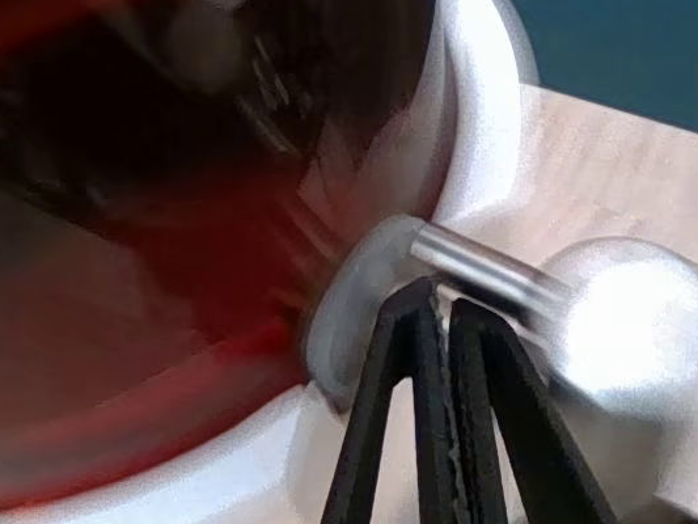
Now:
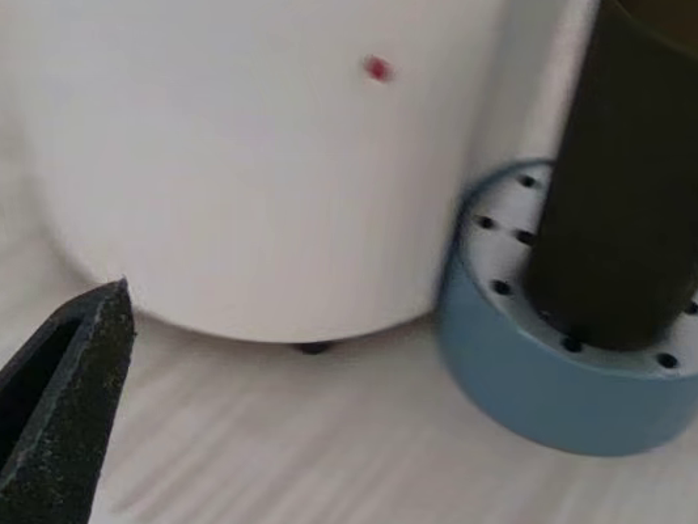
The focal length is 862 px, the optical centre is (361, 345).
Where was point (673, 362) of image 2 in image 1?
out of view
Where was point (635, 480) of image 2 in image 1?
out of view
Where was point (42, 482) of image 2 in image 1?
on the gripper
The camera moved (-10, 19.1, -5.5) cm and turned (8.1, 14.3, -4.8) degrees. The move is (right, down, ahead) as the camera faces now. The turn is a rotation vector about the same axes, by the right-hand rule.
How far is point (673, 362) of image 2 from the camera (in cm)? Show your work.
In image 1: out of view, so can't triangulate
Estimated depth ≈ 30.6 cm
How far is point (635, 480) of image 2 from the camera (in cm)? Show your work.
In image 1: out of view, so can't triangulate
Estimated depth ≈ 32.6 cm
